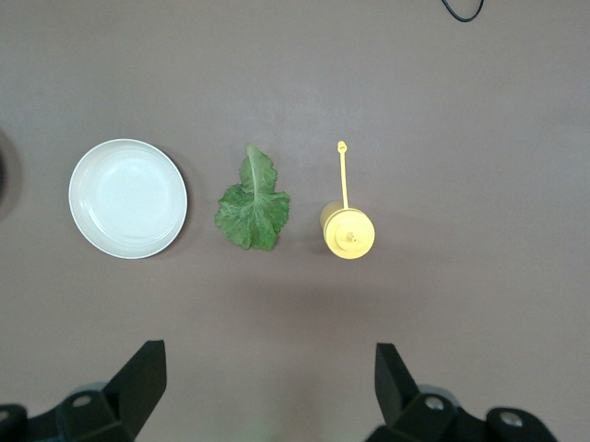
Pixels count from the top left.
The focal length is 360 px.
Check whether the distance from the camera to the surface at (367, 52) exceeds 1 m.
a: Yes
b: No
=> b
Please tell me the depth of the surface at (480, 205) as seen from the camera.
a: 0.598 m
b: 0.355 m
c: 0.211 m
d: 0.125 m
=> a
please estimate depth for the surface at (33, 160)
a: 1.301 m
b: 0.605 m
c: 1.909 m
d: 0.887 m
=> b
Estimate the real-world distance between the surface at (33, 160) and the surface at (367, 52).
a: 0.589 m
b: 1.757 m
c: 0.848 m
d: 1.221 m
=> a
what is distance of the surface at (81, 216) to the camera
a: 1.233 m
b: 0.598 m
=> b
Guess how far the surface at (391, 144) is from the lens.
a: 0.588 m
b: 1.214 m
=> a
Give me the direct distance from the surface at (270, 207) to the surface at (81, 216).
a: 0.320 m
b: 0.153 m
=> a
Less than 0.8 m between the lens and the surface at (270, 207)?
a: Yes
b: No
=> a
